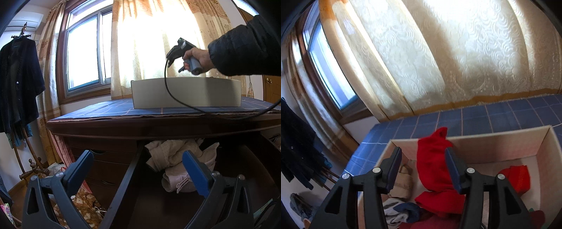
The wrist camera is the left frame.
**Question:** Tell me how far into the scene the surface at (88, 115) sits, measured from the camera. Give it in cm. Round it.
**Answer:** ~29 centimetres.

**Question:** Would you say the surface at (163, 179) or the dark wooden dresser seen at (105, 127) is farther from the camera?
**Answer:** The dark wooden dresser seen at (105, 127).

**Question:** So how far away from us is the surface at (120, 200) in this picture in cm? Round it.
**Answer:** ~11 centimetres.

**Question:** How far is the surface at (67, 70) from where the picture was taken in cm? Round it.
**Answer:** ~101 centimetres.

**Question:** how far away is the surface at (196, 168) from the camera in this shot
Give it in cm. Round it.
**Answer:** ~8 centimetres.

